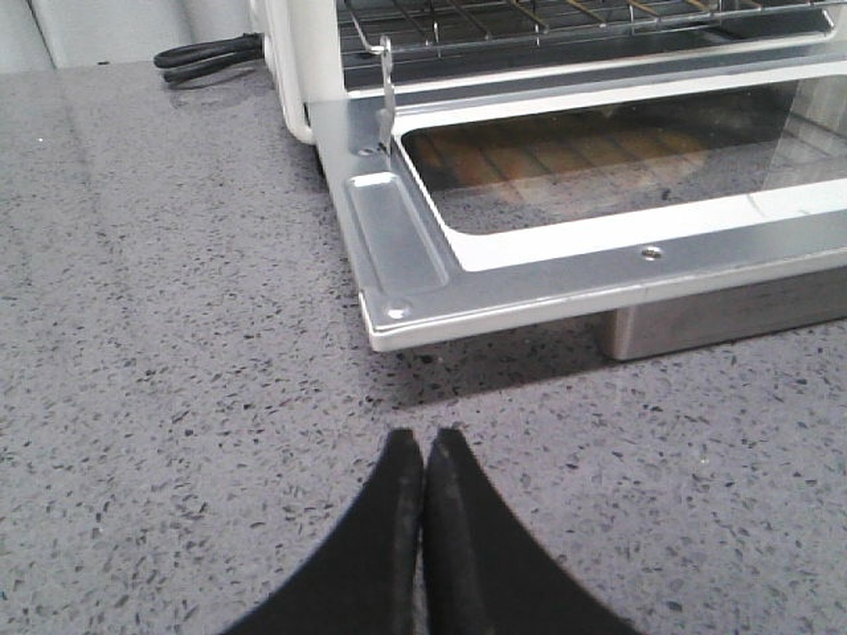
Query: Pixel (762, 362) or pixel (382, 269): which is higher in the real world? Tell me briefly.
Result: Pixel (382, 269) is higher.
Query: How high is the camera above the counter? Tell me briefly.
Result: The camera is at 0.137 meters.
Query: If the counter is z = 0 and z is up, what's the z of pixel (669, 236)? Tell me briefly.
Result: Its height is 0.033 meters.
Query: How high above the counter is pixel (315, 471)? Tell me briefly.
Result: It's 0.000 meters up.
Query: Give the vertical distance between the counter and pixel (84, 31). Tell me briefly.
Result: It's 0.025 meters up.
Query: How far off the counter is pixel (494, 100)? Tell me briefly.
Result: It's 0.038 meters up.
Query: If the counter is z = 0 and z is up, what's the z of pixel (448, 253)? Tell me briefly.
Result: It's 0.035 meters up.
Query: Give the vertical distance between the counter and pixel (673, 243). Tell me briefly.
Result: Its height is 0.033 meters.
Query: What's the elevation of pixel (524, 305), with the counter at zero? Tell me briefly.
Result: It's 0.034 meters up.
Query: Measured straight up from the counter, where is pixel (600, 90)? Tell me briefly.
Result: Its height is 0.036 meters.
